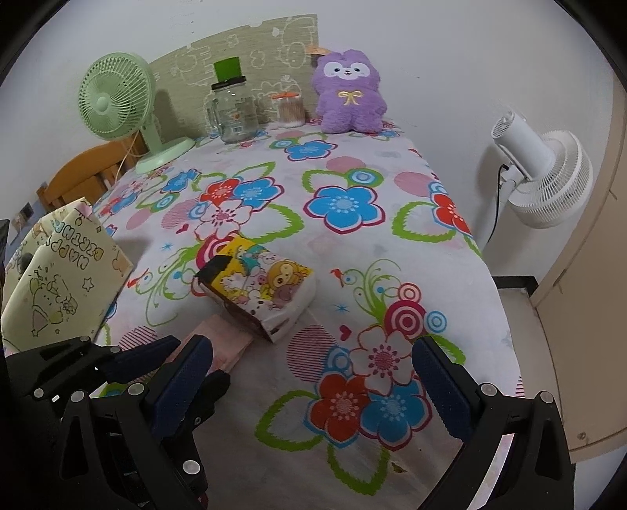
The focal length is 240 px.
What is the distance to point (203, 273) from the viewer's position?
0.526ft

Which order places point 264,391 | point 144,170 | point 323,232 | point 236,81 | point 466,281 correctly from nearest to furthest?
1. point 264,391
2. point 466,281
3. point 323,232
4. point 236,81
5. point 144,170

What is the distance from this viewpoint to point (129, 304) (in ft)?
0.58

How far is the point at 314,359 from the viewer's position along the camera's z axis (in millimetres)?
136

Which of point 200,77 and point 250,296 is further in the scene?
point 200,77

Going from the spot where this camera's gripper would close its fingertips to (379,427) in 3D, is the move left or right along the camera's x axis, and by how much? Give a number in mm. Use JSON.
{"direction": "right", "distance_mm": 35}

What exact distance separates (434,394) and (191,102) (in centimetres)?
73.0

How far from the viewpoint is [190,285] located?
18.5cm

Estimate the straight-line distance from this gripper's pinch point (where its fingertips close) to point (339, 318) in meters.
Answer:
0.03

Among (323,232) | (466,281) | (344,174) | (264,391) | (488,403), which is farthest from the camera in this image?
(344,174)

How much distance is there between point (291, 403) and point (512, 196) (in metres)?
0.63

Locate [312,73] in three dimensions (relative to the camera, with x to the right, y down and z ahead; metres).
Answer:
(0.004, -0.450, 0.422)

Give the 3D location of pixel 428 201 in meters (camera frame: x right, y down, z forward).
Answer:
(0.126, -0.071, 0.230)

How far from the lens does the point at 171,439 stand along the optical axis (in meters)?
0.07

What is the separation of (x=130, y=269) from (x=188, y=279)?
86 mm

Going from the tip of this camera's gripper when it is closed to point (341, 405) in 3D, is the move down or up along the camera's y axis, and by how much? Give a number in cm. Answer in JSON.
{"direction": "down", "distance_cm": 3.8}

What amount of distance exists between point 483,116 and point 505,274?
0.76 m

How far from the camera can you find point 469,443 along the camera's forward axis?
0.134 ft

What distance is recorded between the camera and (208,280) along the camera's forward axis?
0.16 m

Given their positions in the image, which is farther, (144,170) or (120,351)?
(144,170)

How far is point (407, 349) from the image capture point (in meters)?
0.13

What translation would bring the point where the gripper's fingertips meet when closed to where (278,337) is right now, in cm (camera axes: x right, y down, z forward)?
(-2.1, 0.5, 1.3)

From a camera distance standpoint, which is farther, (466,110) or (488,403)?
(466,110)

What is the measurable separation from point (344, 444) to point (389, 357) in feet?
0.19

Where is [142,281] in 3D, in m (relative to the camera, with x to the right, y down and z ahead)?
(-0.166, 0.012, 0.195)

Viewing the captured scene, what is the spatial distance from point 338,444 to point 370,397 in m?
0.03

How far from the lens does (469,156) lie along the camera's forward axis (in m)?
0.51
